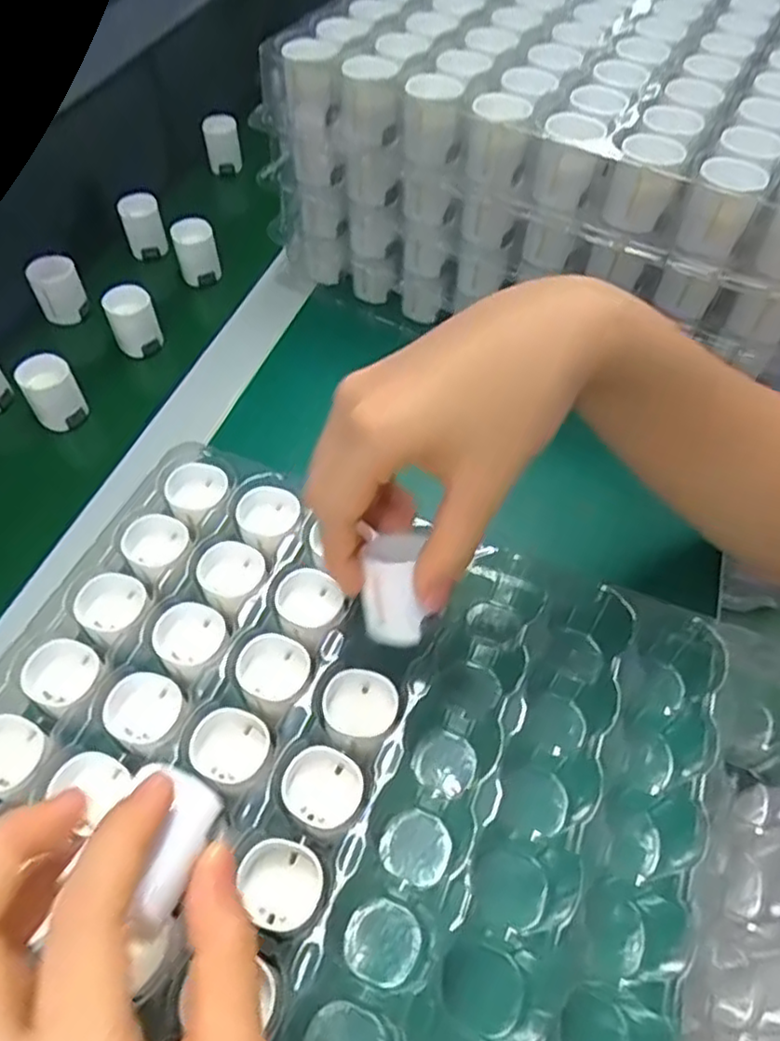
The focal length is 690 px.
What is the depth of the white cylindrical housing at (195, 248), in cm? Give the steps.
Edge pixels: (185, 217), (205, 286)
Actual size ≈ 5.3 cm
Apparent size = √((205 - 185)² + (286 - 217)²) = 72 px
Distance = focal length · actual size / apparent size = 690 · 5.3 / 72 = 50.8 cm
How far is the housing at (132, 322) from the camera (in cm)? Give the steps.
Edge pixels: (119, 285), (148, 356)
Actual size ≈ 5.2 cm
Apparent size = √((148 - 119)² + (356 - 285)²) = 77 px
Distance = focal length · actual size / apparent size = 690 · 5.2 / 77 = 46.6 cm
